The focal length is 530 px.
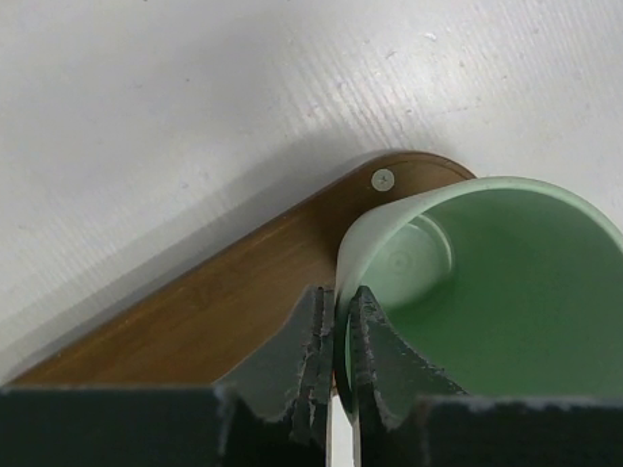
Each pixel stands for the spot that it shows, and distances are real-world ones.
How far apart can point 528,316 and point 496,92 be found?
0.484ft

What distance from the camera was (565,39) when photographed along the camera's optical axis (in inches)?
11.05

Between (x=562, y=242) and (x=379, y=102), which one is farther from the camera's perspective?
(x=379, y=102)

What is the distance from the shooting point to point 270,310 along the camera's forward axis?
0.903ft

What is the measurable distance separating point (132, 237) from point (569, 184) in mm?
248

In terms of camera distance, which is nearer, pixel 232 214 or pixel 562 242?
pixel 562 242

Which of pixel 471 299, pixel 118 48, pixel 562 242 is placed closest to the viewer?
pixel 562 242

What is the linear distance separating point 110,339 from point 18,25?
15.8 cm

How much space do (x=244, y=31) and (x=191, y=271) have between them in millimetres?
123

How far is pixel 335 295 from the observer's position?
0.13 m

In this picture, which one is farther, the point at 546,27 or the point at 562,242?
the point at 546,27

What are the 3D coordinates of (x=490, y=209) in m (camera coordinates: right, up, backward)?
(0.063, 0.009, -0.182)

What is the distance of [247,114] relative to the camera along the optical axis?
0.909ft

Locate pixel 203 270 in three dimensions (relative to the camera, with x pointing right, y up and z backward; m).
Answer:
(-0.053, -0.018, -0.268)

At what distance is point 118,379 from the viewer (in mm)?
277

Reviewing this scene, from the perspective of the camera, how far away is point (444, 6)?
10.71 inches

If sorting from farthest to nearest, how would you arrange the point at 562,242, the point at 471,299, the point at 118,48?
the point at 118,48
the point at 471,299
the point at 562,242

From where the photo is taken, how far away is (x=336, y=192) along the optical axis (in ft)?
0.86

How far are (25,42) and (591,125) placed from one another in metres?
0.30

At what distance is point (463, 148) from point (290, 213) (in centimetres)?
10.5

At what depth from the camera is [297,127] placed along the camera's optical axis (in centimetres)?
28.1

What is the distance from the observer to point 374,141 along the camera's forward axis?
285 mm

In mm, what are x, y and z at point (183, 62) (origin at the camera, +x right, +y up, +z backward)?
(-64, 85, -269)
